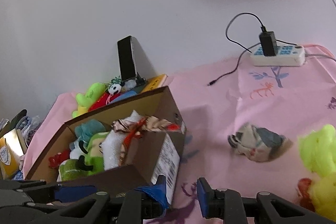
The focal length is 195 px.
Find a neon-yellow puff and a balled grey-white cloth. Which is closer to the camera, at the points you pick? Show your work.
Neon-yellow puff: at (324, 151), depth ≈ 18.4 cm
Balled grey-white cloth: at (258, 143), depth ≈ 25.5 cm
Compare the depths: 18.4 < 25.5
Answer: neon-yellow puff
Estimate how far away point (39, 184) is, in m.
0.164
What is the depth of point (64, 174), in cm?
31.8
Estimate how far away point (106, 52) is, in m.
0.718
